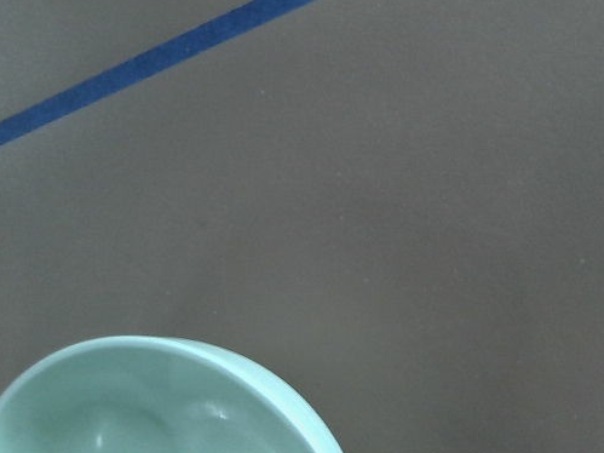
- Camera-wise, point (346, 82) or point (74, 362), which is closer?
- point (74, 362)
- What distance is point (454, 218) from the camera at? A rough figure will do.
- 186 millimetres
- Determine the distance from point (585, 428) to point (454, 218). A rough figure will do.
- 77 millimetres
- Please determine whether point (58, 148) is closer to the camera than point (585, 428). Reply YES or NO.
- NO
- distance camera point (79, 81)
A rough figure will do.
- 232 millimetres
